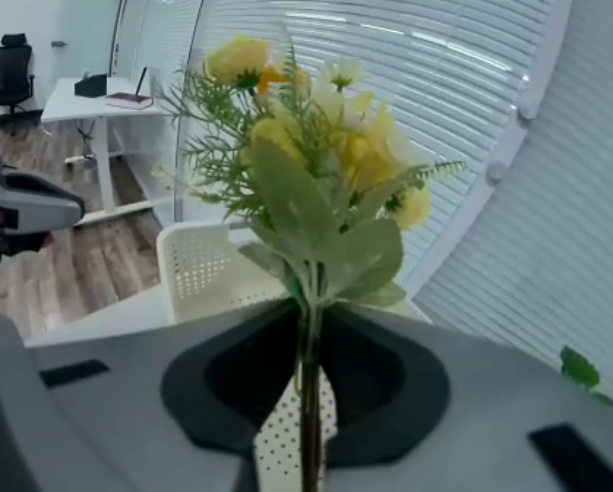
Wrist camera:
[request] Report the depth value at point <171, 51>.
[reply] Roughly 72.8 cm.
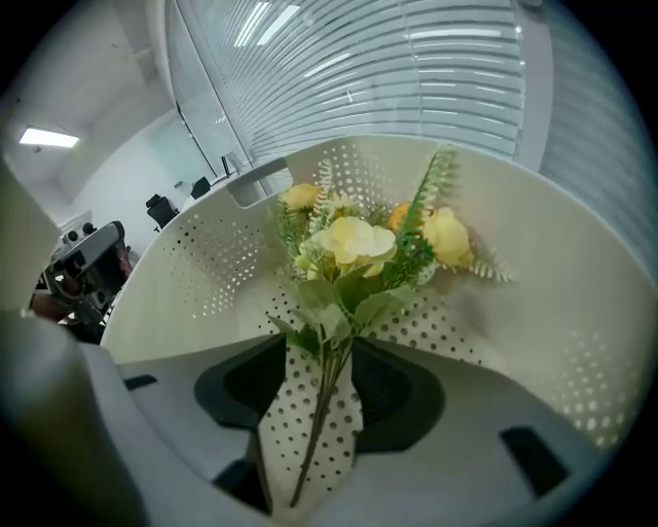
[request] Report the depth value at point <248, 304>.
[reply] Roughly 20.5 cm.
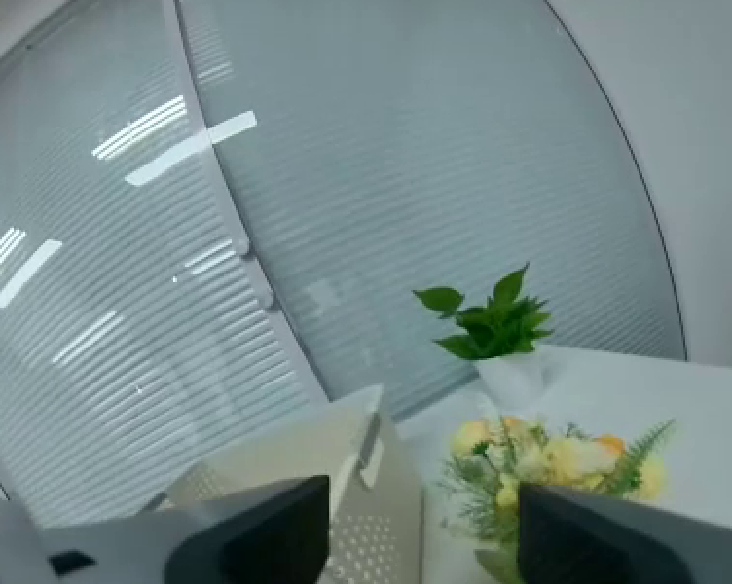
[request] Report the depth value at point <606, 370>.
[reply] Roughly 33.4 cm.
